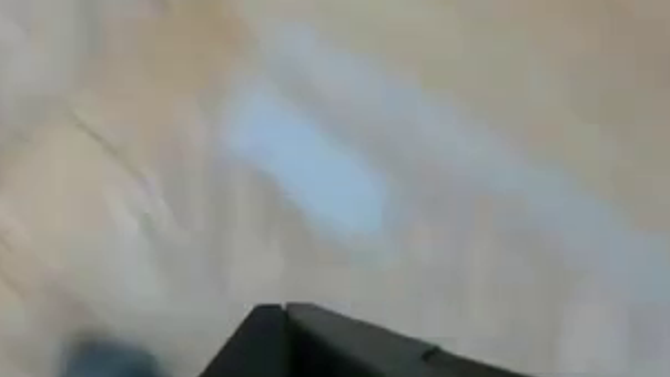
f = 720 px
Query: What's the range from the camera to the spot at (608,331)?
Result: ~16 centimeters
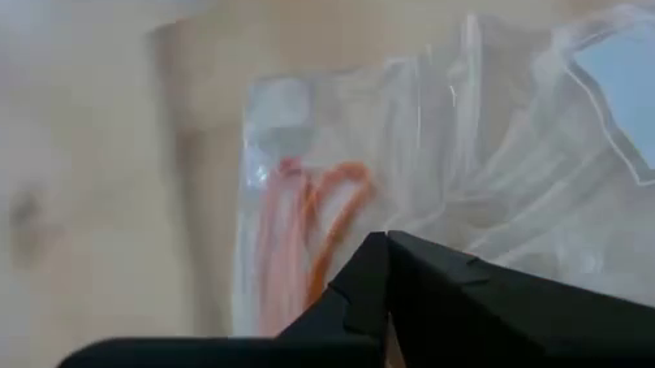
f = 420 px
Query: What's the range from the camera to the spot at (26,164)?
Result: ~14 centimeters
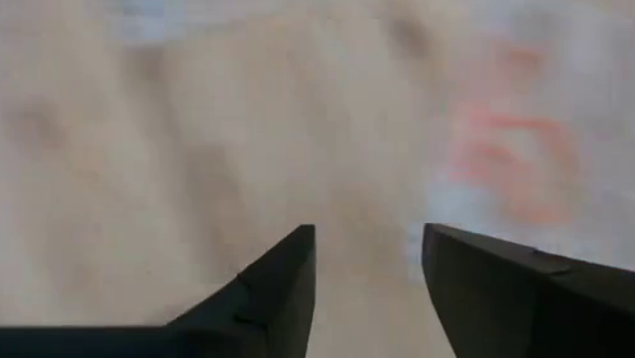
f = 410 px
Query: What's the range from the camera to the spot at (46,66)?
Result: ~21 centimeters
